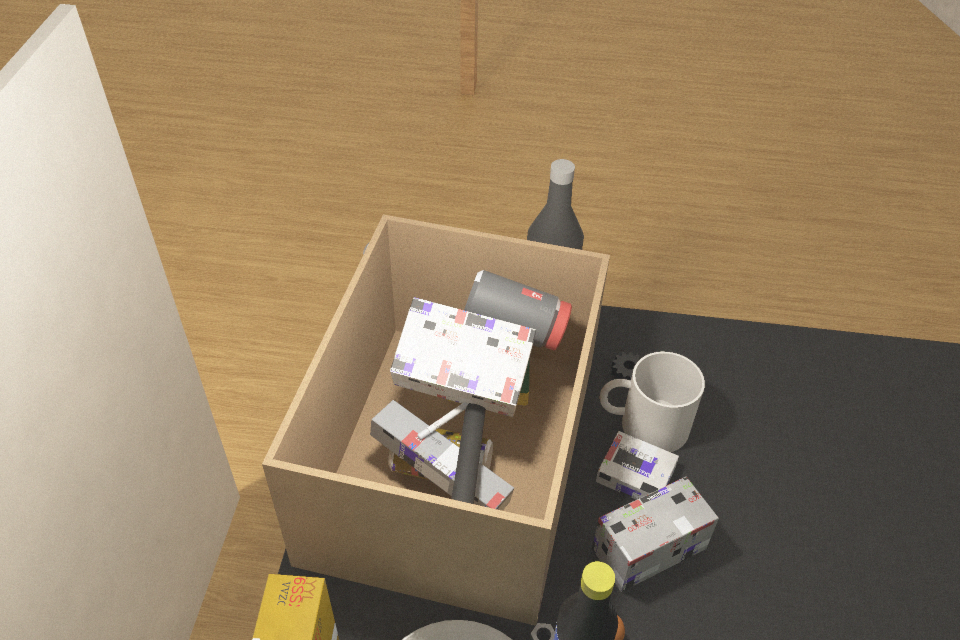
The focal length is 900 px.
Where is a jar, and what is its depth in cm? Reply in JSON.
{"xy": [520, 307], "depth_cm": 111.2}
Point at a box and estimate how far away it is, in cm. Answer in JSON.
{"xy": [462, 356], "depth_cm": 107.7}
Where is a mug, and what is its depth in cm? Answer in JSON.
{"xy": [663, 387], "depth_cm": 123.9}
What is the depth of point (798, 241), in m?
2.59
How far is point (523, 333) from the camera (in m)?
1.09
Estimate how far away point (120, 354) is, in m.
1.36
